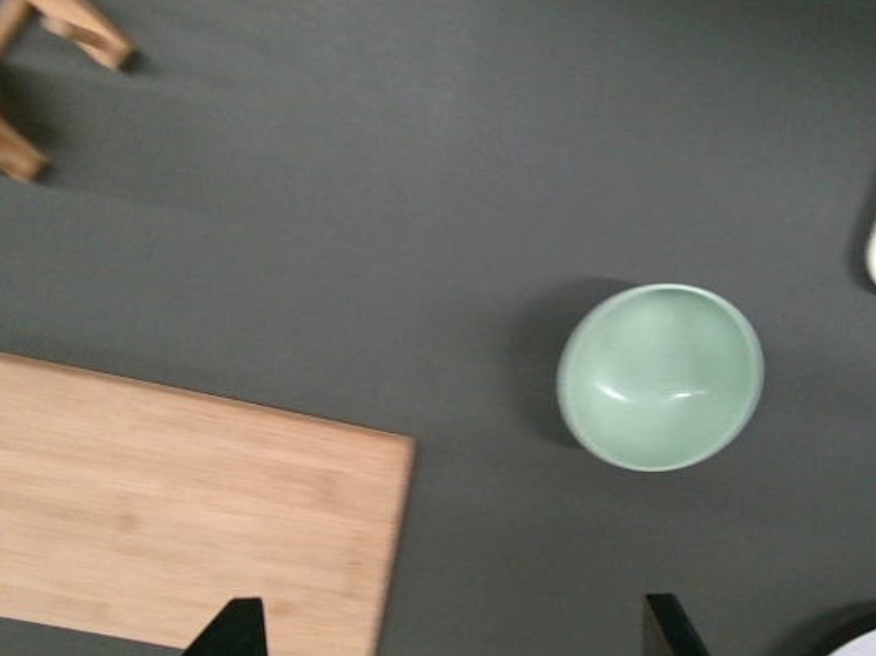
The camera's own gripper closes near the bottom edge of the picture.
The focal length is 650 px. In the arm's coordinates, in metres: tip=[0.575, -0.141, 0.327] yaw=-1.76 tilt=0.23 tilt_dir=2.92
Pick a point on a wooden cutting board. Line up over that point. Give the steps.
Wooden cutting board: pixel (143, 504)
Where the gripper would land: (485, 336)
Error right in the picture ≈ -0.278 m
Error up in the picture ≈ -0.129 m
Picture right, in the arm's axes = (cos(yaw), sin(yaw)) = (cos(-1.76), sin(-1.76)) = (-0.188, -0.982)
Picture up, in the arm's axes = (-sin(yaw), cos(yaw)) = (0.982, -0.188)
Move = error right * picture right + error up * picture up = -0.278 * (-0.188, -0.982) + (-0.129) * (0.982, -0.188) = (-0.074, 0.297) m
Target = tip + move = (0.575, -0.141) + (-0.074, 0.297) = (0.501, 0.156) m
Distance to move = sqrt((-0.074)^2 + 0.297^2) = 0.306 m
Lined up already (within 0.02 m)? 0.306 >= 0.02, so no
